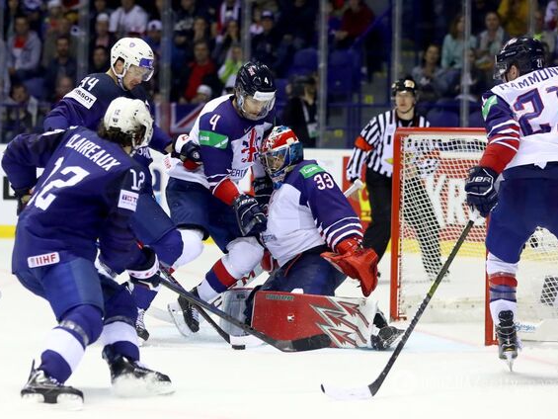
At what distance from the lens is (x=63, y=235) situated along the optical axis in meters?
7.56

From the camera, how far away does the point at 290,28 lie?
19.8m

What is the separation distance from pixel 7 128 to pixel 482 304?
7.96 metres

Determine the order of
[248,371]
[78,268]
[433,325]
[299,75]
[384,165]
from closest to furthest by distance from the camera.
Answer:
1. [78,268]
2. [248,371]
3. [433,325]
4. [384,165]
5. [299,75]

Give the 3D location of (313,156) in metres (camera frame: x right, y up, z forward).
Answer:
(0.24, 0.37, 17.73)

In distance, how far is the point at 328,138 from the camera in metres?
18.6

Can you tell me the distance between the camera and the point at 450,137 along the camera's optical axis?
11170 mm

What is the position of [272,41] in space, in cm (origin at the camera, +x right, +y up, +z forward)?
(-5, 131, 1959)

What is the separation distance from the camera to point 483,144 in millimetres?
11802

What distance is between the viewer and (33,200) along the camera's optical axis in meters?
7.68

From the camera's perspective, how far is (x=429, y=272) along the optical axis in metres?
12.2

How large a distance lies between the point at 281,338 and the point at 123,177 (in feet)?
7.76

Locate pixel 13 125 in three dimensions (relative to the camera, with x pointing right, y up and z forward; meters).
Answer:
(-2.02, 0.64, 19.15)

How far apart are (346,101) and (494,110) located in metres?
10.7

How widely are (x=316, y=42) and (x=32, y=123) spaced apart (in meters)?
2.30

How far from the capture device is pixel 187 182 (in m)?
10.9

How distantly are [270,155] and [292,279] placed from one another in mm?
502

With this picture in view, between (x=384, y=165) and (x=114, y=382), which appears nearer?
(x=114, y=382)

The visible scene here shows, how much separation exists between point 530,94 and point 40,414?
8.32 feet

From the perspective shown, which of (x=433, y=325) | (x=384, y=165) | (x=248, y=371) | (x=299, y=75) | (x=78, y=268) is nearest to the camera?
(x=78, y=268)

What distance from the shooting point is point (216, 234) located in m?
10.9

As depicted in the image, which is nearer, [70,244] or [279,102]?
[70,244]

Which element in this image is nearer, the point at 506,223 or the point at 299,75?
the point at 506,223
